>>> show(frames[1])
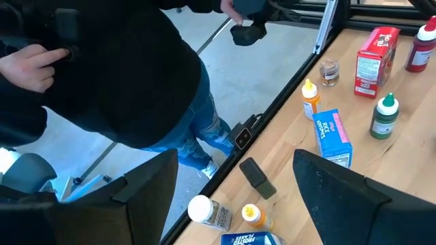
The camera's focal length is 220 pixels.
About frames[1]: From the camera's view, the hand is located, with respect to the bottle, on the left.
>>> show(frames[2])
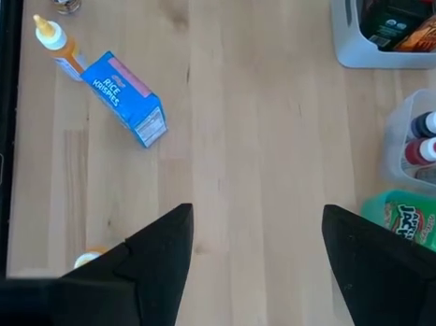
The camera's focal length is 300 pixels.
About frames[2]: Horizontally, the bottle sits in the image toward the left.
